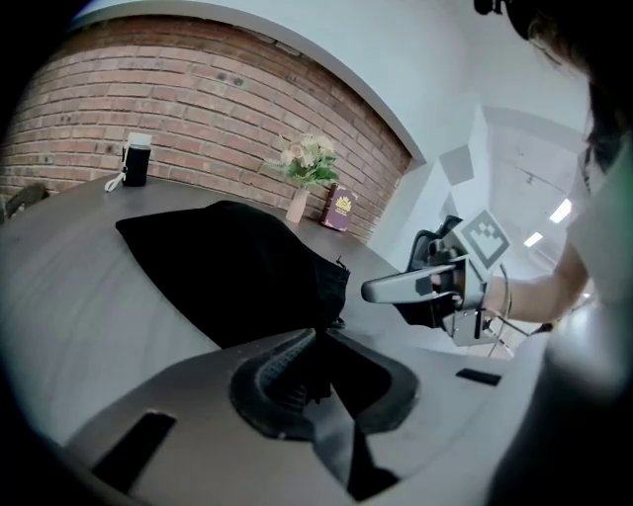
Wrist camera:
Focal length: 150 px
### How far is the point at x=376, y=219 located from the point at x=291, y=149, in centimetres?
That's roughly 80.4 cm.

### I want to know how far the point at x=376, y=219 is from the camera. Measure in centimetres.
The point at x=376, y=219 sits about 102.1 cm away.

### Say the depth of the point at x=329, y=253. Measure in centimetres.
Depth: 44.9 cm.

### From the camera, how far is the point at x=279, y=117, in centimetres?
It's about 47.1 cm away.

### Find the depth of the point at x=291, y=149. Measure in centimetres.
That's 39.4 cm.

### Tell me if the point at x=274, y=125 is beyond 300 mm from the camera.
Yes

